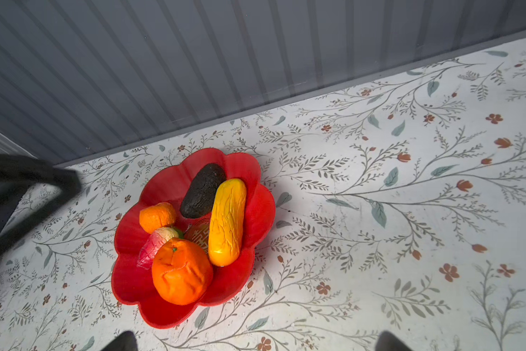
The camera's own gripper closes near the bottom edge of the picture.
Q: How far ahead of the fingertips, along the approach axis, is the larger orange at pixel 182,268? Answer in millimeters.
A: Approximately 159 mm
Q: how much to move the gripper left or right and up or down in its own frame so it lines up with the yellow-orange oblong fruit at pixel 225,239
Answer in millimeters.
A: 38 mm left, 87 mm down
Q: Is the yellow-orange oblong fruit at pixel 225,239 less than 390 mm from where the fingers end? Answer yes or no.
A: Yes
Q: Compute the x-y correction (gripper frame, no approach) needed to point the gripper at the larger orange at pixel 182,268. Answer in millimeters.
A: 84 mm left, 96 mm down
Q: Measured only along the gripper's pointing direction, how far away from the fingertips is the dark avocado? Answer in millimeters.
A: Approximately 269 mm
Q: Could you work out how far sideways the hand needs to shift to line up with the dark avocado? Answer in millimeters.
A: 83 mm left
